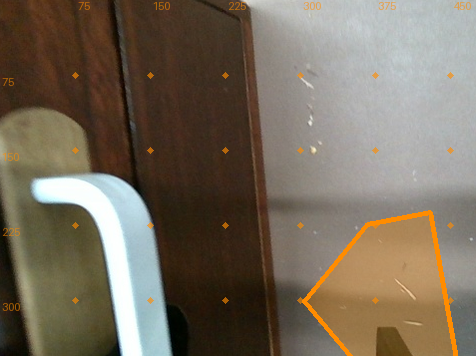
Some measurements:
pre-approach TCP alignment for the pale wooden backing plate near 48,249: left by 5.9 centimetres, up by 5.0 centimetres
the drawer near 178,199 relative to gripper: left by 3.8 centimetres, up by 5.8 centimetres, forward by 1.5 centimetres
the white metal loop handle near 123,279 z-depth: 10.3 centimetres
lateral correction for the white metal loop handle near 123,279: left by 3.3 centimetres
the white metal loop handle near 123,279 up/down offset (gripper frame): up by 4.4 centimetres
